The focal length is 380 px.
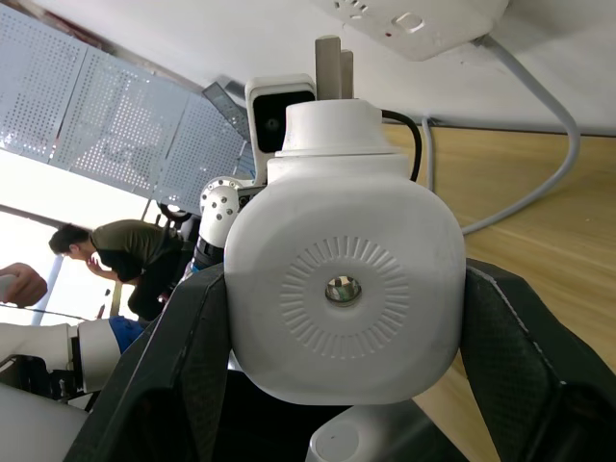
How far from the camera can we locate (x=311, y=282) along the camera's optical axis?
8.7cm

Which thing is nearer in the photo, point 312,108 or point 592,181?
point 312,108

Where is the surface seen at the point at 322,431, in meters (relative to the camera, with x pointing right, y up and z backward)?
(0.020, -0.262, -0.492)

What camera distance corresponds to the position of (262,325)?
89mm

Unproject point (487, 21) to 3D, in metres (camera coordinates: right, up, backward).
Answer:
(0.098, 0.115, -0.200)

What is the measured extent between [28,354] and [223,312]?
32.9 cm

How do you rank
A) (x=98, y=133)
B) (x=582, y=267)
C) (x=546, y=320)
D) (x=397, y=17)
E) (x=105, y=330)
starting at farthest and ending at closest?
(x=98, y=133) → (x=105, y=330) → (x=582, y=267) → (x=397, y=17) → (x=546, y=320)

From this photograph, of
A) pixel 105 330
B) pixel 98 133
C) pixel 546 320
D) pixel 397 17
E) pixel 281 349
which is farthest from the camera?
pixel 98 133

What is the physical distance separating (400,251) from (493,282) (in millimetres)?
20

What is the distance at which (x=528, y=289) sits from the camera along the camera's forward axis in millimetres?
74

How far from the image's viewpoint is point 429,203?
3.30 inches

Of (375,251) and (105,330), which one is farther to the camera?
(105,330)

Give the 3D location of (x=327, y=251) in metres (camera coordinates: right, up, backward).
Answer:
(0.004, -0.004, -0.085)

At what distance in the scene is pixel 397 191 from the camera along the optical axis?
0.274 feet

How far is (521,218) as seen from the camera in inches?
13.19

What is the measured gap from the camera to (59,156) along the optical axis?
4.292 ft

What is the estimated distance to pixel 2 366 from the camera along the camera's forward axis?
0.977 ft

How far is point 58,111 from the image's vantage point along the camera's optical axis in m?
1.266

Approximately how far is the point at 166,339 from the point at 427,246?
0.187 feet

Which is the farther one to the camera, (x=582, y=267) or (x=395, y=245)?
(x=582, y=267)

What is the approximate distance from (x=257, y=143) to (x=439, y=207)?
0.193m

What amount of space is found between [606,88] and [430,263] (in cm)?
28.1

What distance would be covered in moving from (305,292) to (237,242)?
2.0cm
